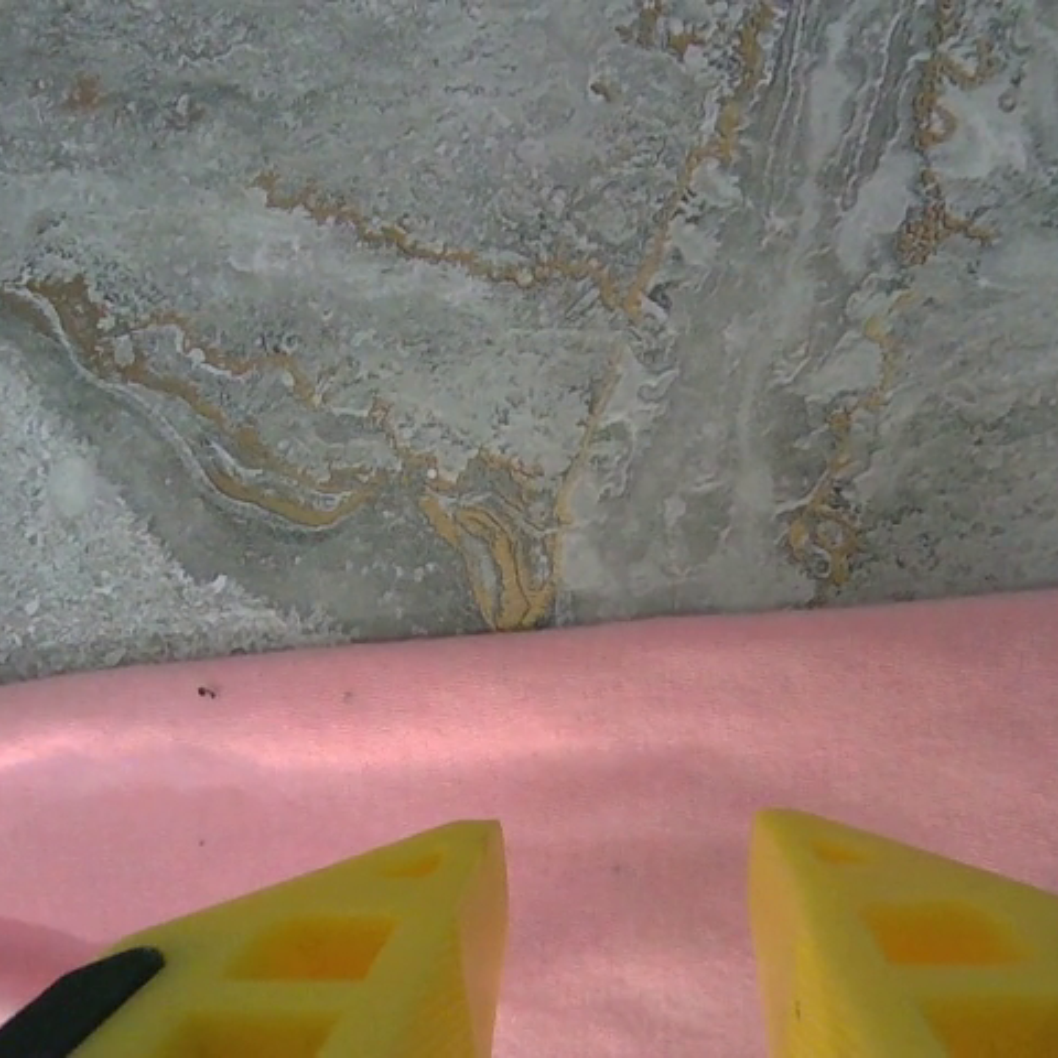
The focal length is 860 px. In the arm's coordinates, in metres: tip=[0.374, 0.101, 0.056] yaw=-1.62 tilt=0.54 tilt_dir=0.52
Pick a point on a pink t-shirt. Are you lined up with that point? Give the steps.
Pink t-shirt: at (616, 706)
Where the gripper would land: (703, 764)
Gap right in the picture ≈ -0.013 m
Gap up in the picture ≈ 0.008 m
Picture right, in the arm's axes = (cos(yaw), sin(yaw)) = (cos(-1.62), sin(-1.62)) = (-0.049, -0.999)
Picture up, in the arm's axes = (-sin(yaw), cos(yaw)) = (0.999, -0.049)
Move = gap right × picture right + gap up × picture up = -0.013 × (-0.049, -0.999) + 0.008 × (0.999, -0.049) = (0.009, 0.013) m
Target = tip + move = (0.374, 0.101) + (0.009, 0.013) = (0.383, 0.114) m
Distance to move = √(0.009² + 0.013²) = 0.016 m
Lined up (within 0.02 m)? 0.016 < 0.02, so yes
